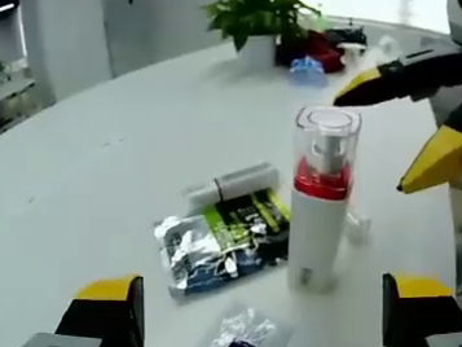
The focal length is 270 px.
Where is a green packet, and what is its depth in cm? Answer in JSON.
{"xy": [218, 246], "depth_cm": 28.0}
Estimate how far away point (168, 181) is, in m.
0.390
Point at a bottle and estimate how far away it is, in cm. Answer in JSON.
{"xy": [326, 130], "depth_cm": 15.2}
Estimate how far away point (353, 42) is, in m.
1.325
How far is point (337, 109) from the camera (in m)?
0.171
